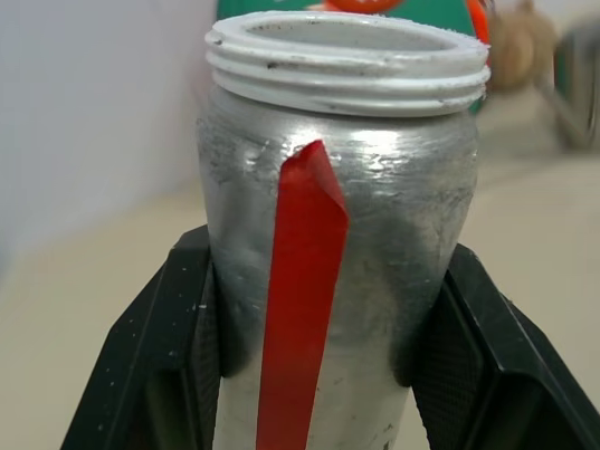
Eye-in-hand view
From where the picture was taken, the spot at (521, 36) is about 18.9 inches away.
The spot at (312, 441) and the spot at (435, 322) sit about 1.2 inches from each other.
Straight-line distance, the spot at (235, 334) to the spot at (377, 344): 0.9 inches.
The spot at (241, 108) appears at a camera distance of 2.4 inches.
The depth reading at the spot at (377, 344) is 2.7 inches.
